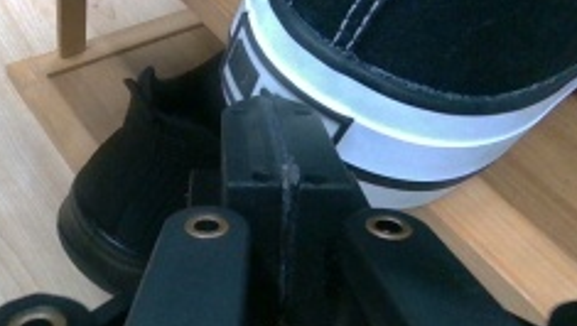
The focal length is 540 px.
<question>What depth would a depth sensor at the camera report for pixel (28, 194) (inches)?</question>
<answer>11.8 in.</answer>
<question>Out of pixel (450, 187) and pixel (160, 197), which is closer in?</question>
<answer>Pixel (450, 187).</answer>
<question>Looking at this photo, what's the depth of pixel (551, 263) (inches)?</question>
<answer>5.2 in.</answer>
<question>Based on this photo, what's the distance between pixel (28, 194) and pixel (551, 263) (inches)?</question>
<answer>10.6 in.</answer>
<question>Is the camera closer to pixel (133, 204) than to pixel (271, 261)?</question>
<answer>No.</answer>
